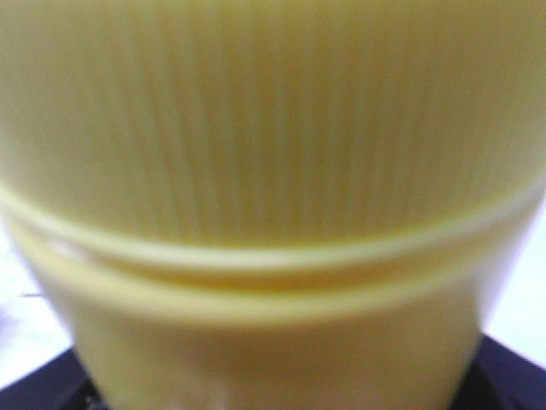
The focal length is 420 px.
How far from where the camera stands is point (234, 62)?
0.225ft

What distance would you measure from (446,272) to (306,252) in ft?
0.135

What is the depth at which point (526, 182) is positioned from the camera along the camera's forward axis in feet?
0.392

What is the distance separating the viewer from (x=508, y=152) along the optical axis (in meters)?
0.103

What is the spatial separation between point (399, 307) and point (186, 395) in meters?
0.043

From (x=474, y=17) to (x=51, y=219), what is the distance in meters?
0.090

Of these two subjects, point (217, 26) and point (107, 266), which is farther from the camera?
point (107, 266)

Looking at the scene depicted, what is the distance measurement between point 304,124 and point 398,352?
0.143 feet

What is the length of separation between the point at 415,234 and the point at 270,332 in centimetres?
4.7

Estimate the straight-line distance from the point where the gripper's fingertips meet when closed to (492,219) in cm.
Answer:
6.5

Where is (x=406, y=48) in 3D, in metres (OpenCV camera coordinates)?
(0.022, -0.024, 0.069)

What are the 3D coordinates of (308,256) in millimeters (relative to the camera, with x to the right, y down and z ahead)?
(8, 13, 87)

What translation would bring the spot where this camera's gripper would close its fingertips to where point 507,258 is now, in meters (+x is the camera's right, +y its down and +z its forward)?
(0.071, -0.012, 0.017)

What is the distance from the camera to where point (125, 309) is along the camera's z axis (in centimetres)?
7.7

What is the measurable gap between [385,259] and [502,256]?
0.058 meters

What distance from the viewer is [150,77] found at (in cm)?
7.1

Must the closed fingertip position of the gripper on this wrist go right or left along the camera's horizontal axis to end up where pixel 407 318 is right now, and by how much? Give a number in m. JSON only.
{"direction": "right", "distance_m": 0.024}

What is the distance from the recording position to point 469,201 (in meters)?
0.109

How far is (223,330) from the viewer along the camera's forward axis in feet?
0.233

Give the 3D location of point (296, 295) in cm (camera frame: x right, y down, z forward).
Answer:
(0.5, 1.9, 7.9)

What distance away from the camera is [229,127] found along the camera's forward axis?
7.3 centimetres

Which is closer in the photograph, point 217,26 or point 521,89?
point 217,26

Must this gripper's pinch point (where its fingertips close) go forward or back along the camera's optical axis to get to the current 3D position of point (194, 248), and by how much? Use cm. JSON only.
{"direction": "back", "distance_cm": 3.0}

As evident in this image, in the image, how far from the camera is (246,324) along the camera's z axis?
72mm
